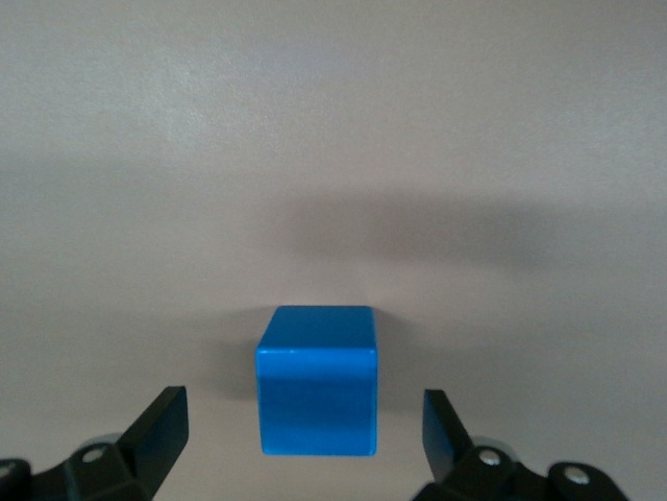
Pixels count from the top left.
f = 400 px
Input: Need depth of the spot at (359, 437) from the camera.
Output: about 161 millimeters
Input: Is the spot at (525, 223) nearer to the point the photo was taken from than the spot at (346, 389)? Yes or no?
Output: no
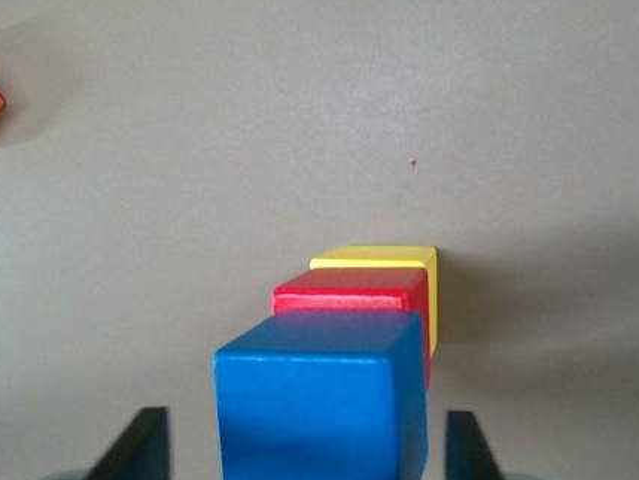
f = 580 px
Input: Need depth of the spot at (118, 213) from the camera.
Output: about 333 millimeters
Input: Is the spot at (569, 105) nearer to the point the photo was taken from than the spot at (216, 324)? Yes or no?
Output: yes
